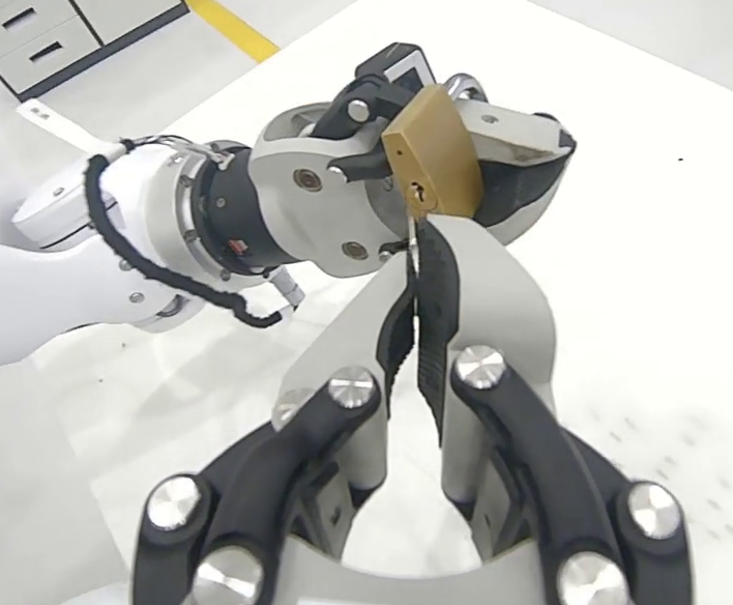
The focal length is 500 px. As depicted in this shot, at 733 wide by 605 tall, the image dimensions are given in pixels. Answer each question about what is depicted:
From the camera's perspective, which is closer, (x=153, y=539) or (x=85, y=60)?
(x=153, y=539)

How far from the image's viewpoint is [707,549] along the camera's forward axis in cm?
26.2

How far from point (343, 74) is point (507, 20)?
0.602 ft

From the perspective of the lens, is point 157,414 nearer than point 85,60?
Yes

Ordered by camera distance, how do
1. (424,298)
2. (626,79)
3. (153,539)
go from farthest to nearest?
(626,79) > (424,298) > (153,539)

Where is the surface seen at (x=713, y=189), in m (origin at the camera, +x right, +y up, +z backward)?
(0.269, 0.086, -0.351)

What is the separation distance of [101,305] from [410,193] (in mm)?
180

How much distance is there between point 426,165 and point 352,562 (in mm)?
254

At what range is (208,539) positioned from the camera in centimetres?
7.0

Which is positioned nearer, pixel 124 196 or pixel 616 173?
pixel 124 196

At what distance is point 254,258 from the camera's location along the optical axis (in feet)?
0.766

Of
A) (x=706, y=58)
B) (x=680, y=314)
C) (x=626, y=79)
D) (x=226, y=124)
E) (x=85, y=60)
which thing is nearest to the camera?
(x=680, y=314)

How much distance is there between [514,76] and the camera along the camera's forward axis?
0.448 meters

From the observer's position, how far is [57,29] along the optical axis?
1.879 metres

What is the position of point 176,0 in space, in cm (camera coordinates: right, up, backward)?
(-83.5, 133.9, -208.9)

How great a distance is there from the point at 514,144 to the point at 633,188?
0.873ft

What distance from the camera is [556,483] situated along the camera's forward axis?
2.81 inches

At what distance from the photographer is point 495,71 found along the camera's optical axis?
456mm

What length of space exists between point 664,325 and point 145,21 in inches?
94.96

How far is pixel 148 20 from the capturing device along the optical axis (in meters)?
2.052

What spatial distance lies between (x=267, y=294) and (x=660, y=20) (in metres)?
1.808

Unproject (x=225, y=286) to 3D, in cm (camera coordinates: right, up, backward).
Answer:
(-6.9, 0.9, -25.6)

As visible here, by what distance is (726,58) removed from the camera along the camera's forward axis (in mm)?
1363
